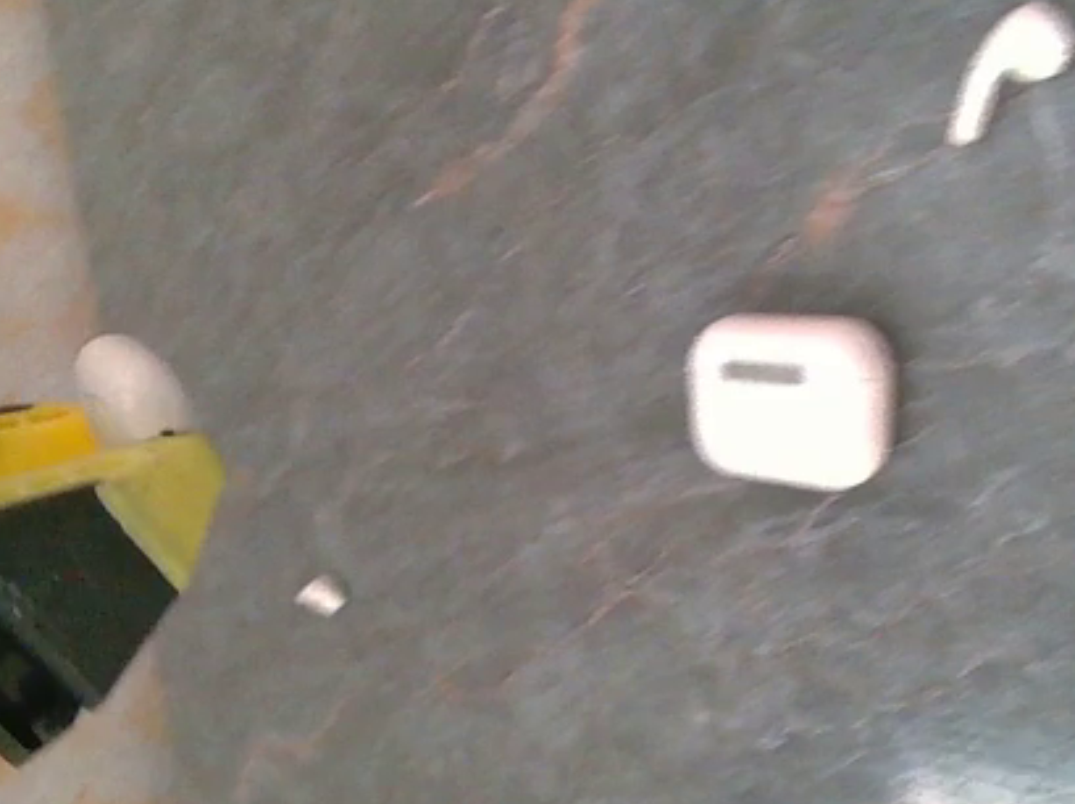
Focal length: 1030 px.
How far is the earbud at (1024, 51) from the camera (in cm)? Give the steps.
Physical size ≈ 3.1 cm
Endpoints: (954, 107), (1067, 17)
Size in the image = √((1067 − 954)² + (107 − 17)²) = 144 px
Distance = focal length × physical size / size in the image = 1030 × 3.1 / 144 = 22.2 cm
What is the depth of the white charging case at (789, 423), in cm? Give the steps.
Physical size ≈ 4.5 cm
Endpoints: (788, 483), (793, 315)
Size in the image = √((793 − 788)² + (483 − 315)²) = 168 px
Distance = focal length × physical size / size in the image = 1030 × 4.5 / 168 = 27.6 cm
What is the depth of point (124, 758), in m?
0.748
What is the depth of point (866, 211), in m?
0.265
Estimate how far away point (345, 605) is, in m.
0.487
